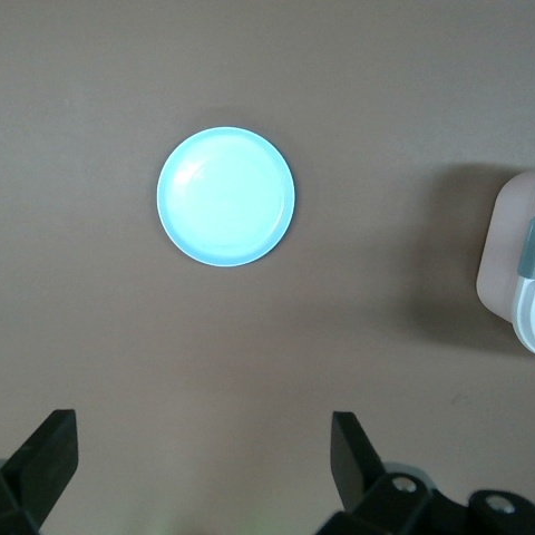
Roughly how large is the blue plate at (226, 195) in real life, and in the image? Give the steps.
Actual span ≈ 18.6 cm
Edges: (225, 127), (225, 266)
Apparent span = 266 − 127 = 139 px
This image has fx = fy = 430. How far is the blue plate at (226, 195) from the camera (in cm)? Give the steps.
Distance from the camera = focal length × actual span ÷ apparent span = 430 × 18.6 ÷ 139 = 57.5 cm
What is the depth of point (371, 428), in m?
0.65
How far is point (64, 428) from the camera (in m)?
0.14
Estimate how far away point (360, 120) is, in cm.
57.6
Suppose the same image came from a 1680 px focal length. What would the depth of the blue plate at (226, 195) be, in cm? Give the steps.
Distance from the camera = focal length × actual span ÷ apparent span = 1680 × 18.6 ÷ 139 = 224.8 cm
